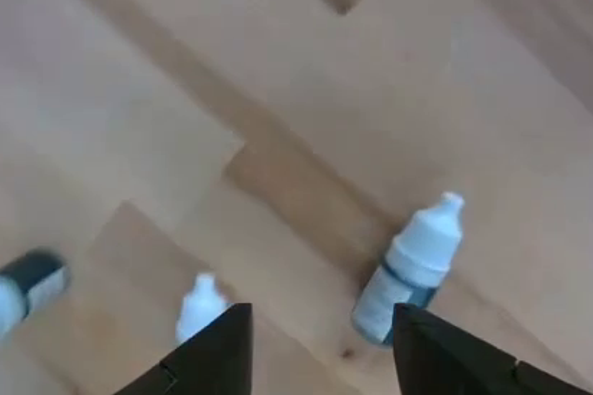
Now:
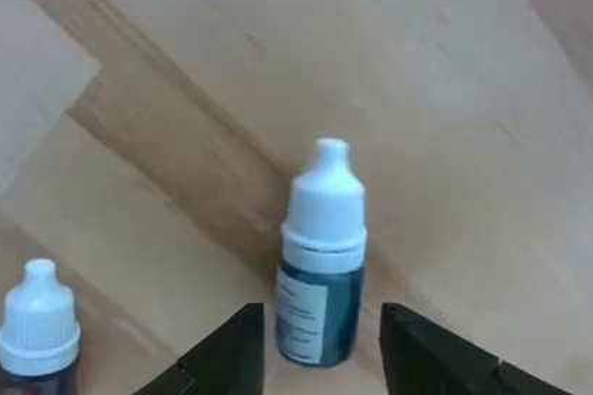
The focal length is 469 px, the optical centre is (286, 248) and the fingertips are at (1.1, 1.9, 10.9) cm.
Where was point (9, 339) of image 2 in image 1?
[186, 328]
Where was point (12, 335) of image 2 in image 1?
[188, 325]
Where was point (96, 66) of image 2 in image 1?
[242, 142]
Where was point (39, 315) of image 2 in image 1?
[204, 311]
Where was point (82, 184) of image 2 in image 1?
[231, 220]
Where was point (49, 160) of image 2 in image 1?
[209, 204]
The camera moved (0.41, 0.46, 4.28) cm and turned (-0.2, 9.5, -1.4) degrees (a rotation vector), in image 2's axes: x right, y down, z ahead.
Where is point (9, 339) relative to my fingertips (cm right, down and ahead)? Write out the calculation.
In image 1: (186, 328)
Lens distortion: small
With the camera's turn undone = (186, 328) rotated by (0.2, -9.5, 1.4) degrees = (99, 327)
Shift in x = 99 − 9 = 90 px
Pixels from centre = 99 − 286 = -187 px
Depth = (focal length × move right − pixels from centre × move ahead) / shift = (469 × 0.41 − (-187) × 4.28) / 90 = (192.29 − (-800.36)) / 90 = 992.65 / 90 = 11.0 cm
Right of the camera = (x − centre x) × depth / focal length = (9 − 286) × 11.0 / 469 = -6.5 cm
Down from the camera = (y − centre y) × depth / focal length = (339 − 248) × 11.0 / 469 = 2.1 cm
From the fingertips = (right, down, depth) − fingertips = (-6.5, 2.1, 11.0) − (1.1, 1.9, 10.9) = (-7.6, 0.2, 0.1) cm
Would closing now pinch that exact spot? no
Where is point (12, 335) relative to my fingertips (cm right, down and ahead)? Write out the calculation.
In image 1: (188, 325)
Lens distortion: small
With the camera's turn undone = (188, 325) rotated by (0.2, -9.5, 1.4) degrees = (101, 324)
Shift in x = 101 − 12 = 89 px
Pixels from centre = 101 − 286 = -185 px
Depth = (focal length × move right − pixels from centre × move ahead) / shift = (469 × 0.41 − (-185) × 4.28) / 89 = (192.29 − (-791.8)) / 89 = 984.09 / 89 = 11.1 cm
Right of the camera = (x − centre x) × depth / focal length = (12 − 286) × 11.1 / 469 = -6.5 cm
Down from the camera = (y − centre y) × depth / focal length = (335 − 248) × 11.1 / 469 = 2.1 cm
From the fingertips = (right, down, depth) − fingertips = (-6.5, 2.1, 11.1) − (1.1, 1.9, 10.9) = (-7.6, 0.2, 0.2) cm
Would closing now pinch that exact spot? no
